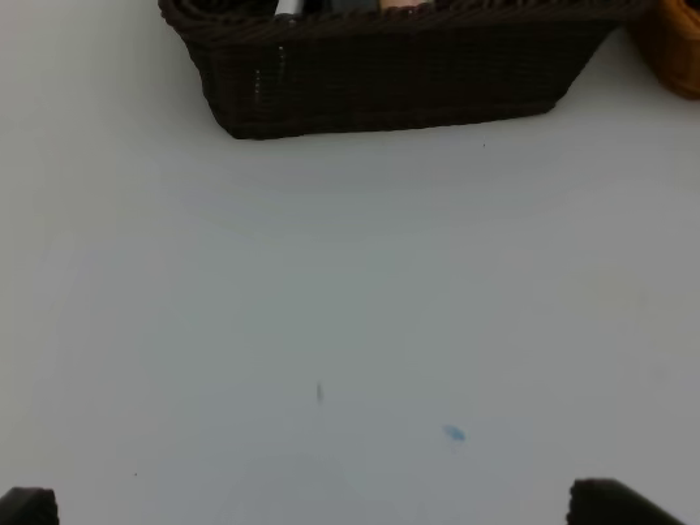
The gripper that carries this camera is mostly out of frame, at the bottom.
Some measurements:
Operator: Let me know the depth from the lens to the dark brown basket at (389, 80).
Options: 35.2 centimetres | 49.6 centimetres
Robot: 49.6 centimetres
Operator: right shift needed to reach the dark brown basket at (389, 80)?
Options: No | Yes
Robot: Yes
